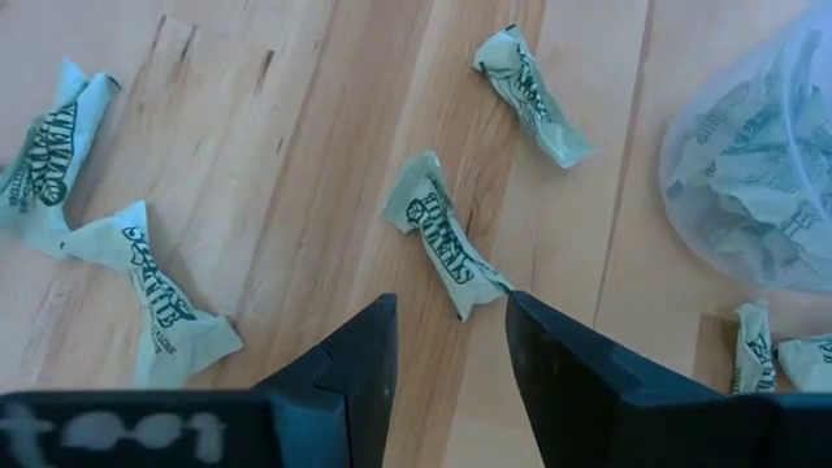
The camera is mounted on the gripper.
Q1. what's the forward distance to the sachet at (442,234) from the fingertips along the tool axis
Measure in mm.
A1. 33 mm or so.

